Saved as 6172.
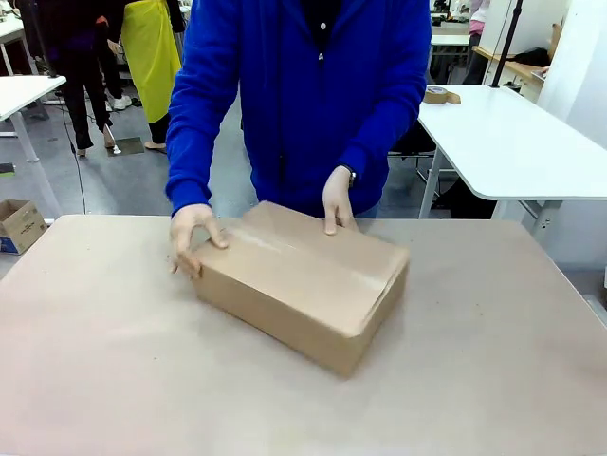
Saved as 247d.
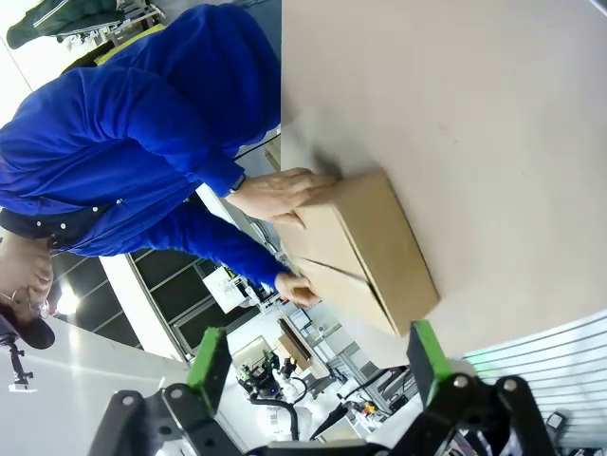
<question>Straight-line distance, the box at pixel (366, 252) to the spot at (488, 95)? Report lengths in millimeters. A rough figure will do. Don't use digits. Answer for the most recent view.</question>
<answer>two hundred eighty millimetres</answer>
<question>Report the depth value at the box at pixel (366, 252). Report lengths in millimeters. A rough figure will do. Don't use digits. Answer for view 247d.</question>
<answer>four hundred ninety-three millimetres</answer>
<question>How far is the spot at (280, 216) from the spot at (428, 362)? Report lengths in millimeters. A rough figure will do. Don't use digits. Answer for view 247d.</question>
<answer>five hundred six millimetres</answer>
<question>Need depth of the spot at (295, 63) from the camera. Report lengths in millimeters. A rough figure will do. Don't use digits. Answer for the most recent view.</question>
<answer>five hundred twenty-four millimetres</answer>
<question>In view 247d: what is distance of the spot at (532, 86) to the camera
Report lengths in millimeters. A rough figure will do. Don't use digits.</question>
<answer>two hundred thirty-four millimetres</answer>
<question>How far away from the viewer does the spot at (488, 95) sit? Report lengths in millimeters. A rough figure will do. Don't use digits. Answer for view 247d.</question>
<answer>two hundred eighty millimetres</answer>
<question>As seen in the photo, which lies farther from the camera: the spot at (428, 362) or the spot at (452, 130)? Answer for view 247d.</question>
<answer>the spot at (452, 130)</answer>
